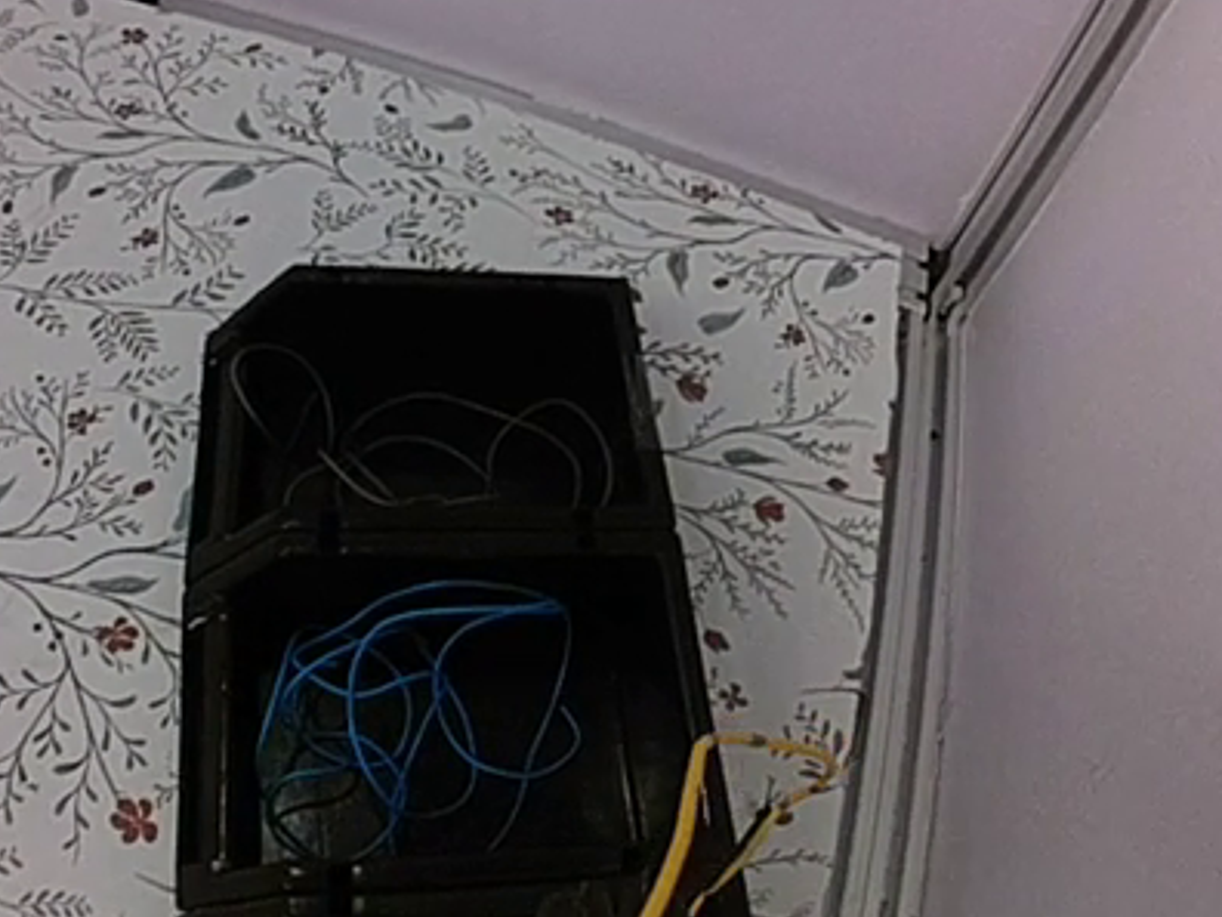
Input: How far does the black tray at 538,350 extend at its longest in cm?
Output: about 18.0 centimetres
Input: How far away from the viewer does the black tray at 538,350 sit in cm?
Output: about 44.9 centimetres
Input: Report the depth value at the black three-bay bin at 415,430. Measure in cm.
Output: about 46.3 centimetres
